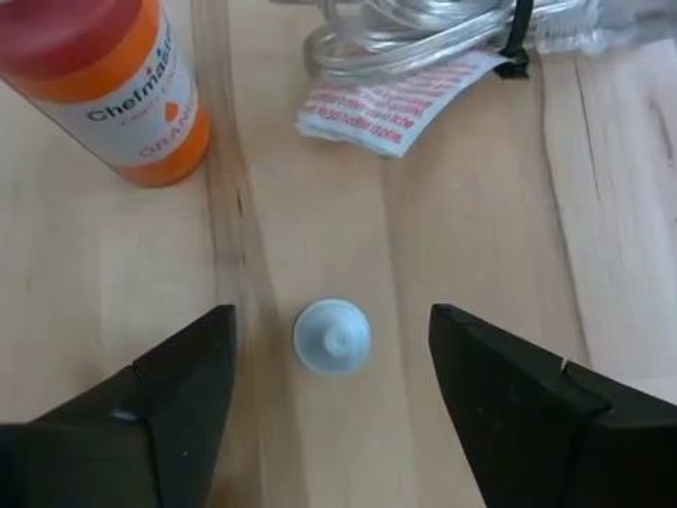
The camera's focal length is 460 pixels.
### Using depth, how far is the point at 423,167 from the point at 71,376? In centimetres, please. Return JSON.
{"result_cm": 12.4}

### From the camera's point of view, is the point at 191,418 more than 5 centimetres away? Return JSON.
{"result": true}

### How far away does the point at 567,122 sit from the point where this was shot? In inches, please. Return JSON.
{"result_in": 6.1}

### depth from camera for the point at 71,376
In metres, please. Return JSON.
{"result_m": 0.128}

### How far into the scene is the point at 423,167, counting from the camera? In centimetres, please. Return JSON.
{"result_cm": 14.8}

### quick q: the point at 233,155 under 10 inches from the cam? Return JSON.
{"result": true}

